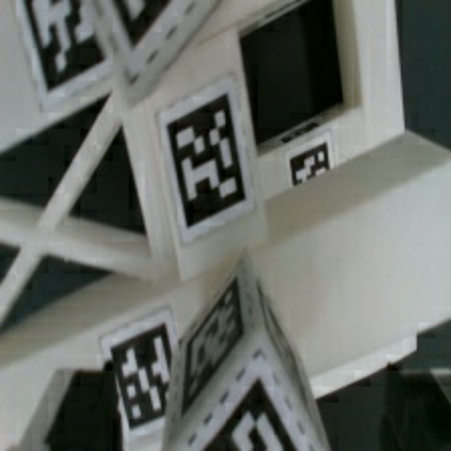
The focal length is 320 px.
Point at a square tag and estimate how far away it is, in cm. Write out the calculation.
Pixel: (208, 166)
Opposite edges: (168, 165), (244, 153)
Size in pixels = sqrt((244 - 168)^2 + (165 - 153)^2) = 77 px
Real size: about 2.5 cm
Depth = focal length * real size / size in pixels = 320 * 2.5 / 77 = 10.4 cm
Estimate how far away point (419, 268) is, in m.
0.108
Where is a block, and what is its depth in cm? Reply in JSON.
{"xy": [238, 383], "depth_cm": 7.4}
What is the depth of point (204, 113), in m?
0.101
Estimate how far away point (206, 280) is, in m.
0.110
